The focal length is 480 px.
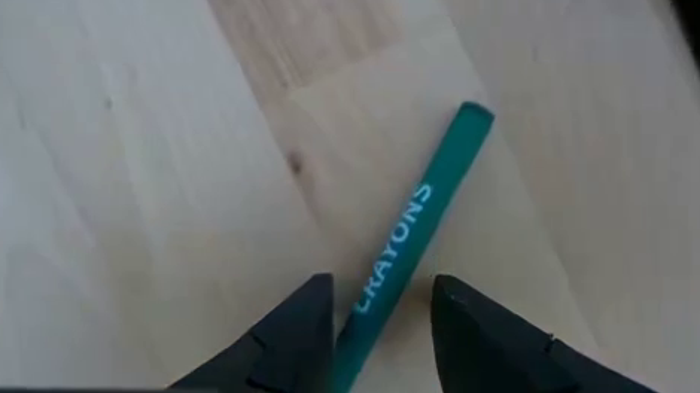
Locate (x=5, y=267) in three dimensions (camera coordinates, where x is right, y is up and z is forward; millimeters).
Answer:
(-78, -16, 106)

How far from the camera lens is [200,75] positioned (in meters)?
0.11

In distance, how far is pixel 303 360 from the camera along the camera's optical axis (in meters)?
0.07

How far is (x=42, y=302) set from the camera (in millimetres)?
107

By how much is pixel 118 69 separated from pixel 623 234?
0.12 meters

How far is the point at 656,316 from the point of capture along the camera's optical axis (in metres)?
0.12

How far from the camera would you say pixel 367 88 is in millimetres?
110

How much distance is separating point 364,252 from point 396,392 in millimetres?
34

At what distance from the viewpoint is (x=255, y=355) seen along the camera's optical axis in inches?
2.61

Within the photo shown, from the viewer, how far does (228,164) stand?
4.27 inches

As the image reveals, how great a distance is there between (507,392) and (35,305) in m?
0.10

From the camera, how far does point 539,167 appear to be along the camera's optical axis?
113 millimetres

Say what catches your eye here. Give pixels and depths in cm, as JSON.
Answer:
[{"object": "green crayon", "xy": [414, 234], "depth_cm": 10.8}]

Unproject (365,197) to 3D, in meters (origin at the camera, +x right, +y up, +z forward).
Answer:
(0.004, 0.000, 0.111)

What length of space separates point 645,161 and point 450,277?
0.06m
